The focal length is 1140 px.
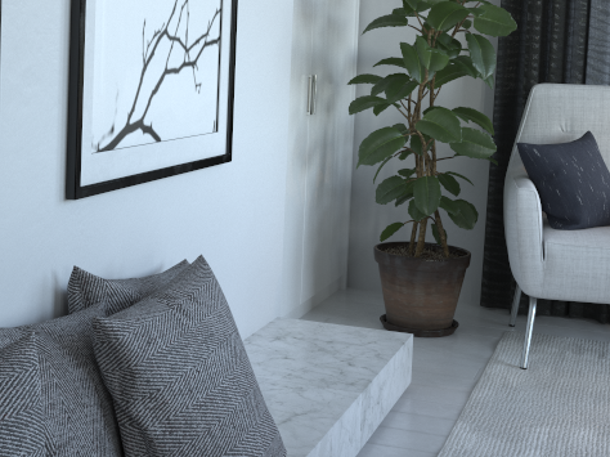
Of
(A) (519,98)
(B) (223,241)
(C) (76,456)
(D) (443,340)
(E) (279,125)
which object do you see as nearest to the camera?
(C) (76,456)

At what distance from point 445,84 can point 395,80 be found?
63 cm

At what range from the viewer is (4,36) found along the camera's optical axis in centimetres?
173

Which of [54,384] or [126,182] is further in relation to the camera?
[126,182]

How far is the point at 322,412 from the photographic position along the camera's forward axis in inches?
96.5

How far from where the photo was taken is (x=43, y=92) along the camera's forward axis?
73.4 inches

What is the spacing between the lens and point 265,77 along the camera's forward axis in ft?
9.74

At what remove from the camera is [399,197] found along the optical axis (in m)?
3.81

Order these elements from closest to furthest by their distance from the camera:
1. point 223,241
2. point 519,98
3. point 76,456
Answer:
point 76,456
point 223,241
point 519,98

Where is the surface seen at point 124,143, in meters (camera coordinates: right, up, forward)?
(-0.34, 0.16, 2.14)

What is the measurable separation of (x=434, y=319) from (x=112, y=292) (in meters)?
1.91

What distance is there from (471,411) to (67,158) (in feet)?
4.78

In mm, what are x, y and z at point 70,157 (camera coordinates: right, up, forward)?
(-408, 122, 1960)

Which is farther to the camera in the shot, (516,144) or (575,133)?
(575,133)

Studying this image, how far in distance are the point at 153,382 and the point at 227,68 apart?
1.07 meters

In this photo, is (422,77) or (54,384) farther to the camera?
(422,77)

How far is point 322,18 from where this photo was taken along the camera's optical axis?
3812 millimetres

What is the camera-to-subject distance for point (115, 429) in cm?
180

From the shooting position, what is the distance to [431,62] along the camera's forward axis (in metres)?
3.37

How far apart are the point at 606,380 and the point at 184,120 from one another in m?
1.60

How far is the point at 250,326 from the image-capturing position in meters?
3.03

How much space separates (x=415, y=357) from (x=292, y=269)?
50cm

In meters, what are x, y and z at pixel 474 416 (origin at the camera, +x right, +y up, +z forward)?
(0.42, -0.47, 2.97)
